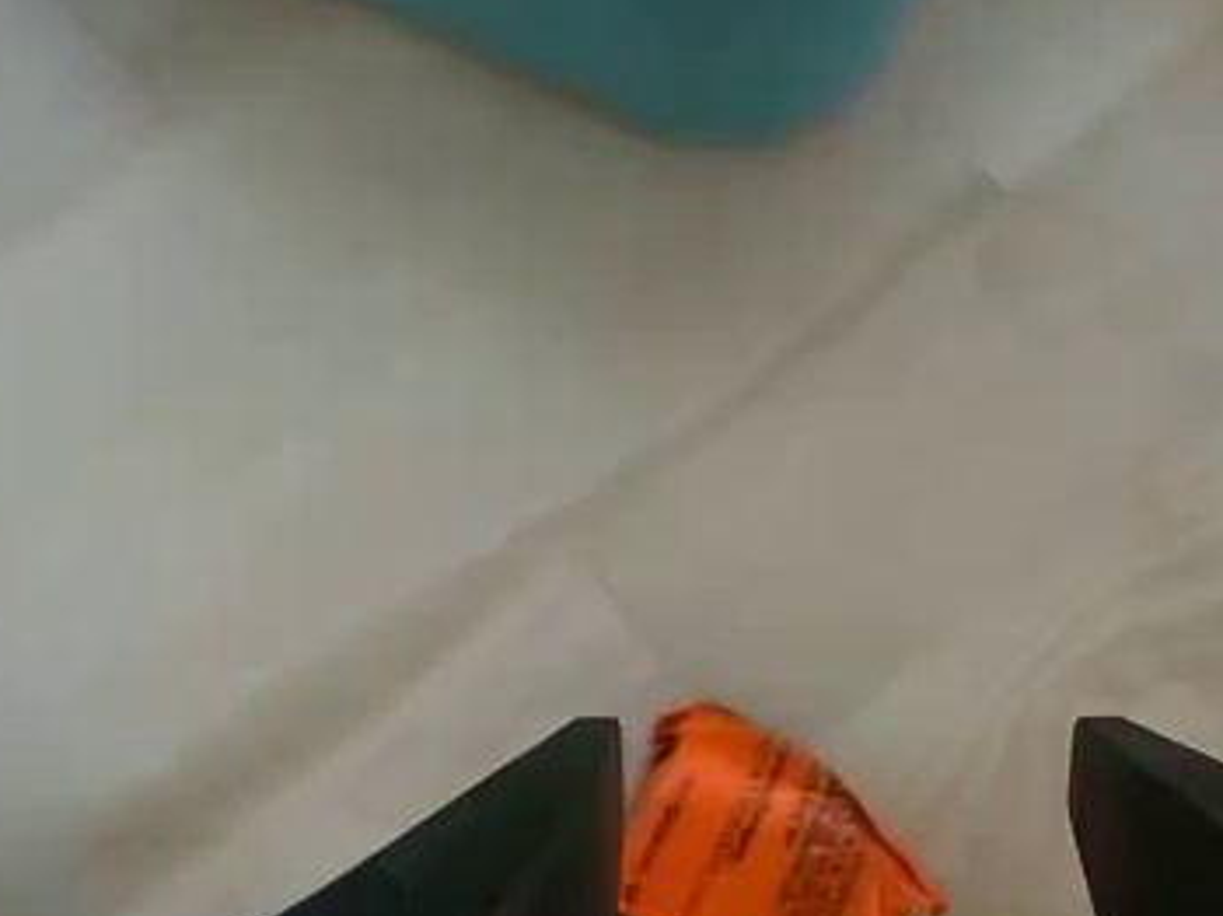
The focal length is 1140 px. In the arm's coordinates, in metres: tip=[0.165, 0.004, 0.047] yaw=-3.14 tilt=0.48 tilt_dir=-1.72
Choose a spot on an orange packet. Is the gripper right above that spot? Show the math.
Orange packet: pixel (780, 900)
Spot straight below the gripper: (788, 754)
Error right in the image ≈ -0.002 m
Error up in the image ≈ -0.019 m
Image right, in the arm's axes = (cos(yaw), sin(yaw)) = (cos(-3.14), sin(-3.14)) = (-1.000, -0.002)
Image up, in the arm's axes = (-sin(yaw), cos(yaw)) = (0.002, -1.000)
Move = error right × image right + error up × image up = -0.002 × (-1.000, -0.002) + (-0.019) × (0.002, -1.000) = (0.002, 0.019) m
Goal = tip + move = (0.165, 0.004) + (0.002, 0.019) = (0.167, 0.023) m
Length of the move = √(0.002² + 0.019²) = 0.019 m
Lined up (within 0.02 m)? 0.019 < 0.02, so yes
